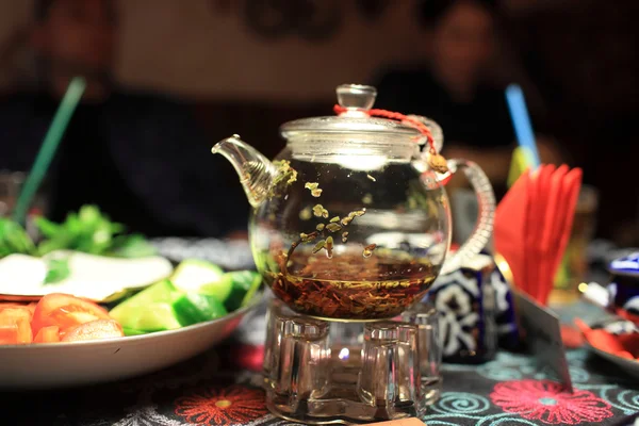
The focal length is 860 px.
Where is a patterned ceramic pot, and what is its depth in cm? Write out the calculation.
Location: (474, 311)
Opposite edges: (472, 259), (477, 361)
Apparent size = √((477 − 472)² + (361 − 259)²) = 102 px
True size ≈ 7.8 cm
Depth = focal length × true size ÷ apparent size = 860 × 7.8 ÷ 102 = 65.8 cm
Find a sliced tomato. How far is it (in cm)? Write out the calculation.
Location: (65, 312)
Opposite edges: (33, 314), (105, 310)
Apparent size = √((105 − 33)² + (314 − 310)²) = 72 px
True size ≈ 4.7 cm
Depth = focal length × true size ÷ apparent size = 860 × 4.7 ÷ 72 = 56.1 cm
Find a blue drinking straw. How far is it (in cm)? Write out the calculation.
Location: (522, 124)
Opposite edges: (510, 84), (535, 168)
Apparent size = √((535 − 510)² + (168 − 84)²) = 88 px
True size ≈ 8.5 cm
Depth = focal length × true size ÷ apparent size = 860 × 8.5 ÷ 88 = 83.1 cm
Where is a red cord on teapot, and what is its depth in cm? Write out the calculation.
Location: (413, 123)
Opposite edges: (336, 104), (447, 165)
Apparent size = √((447 − 336)² + (165 − 104)²) = 127 px
True size ≈ 8.8 cm
Depth = focal length × true size ÷ apparent size = 860 × 8.8 ÷ 127 = 59.6 cm
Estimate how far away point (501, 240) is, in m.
0.75
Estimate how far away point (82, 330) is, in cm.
53.9
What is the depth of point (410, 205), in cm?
57.6
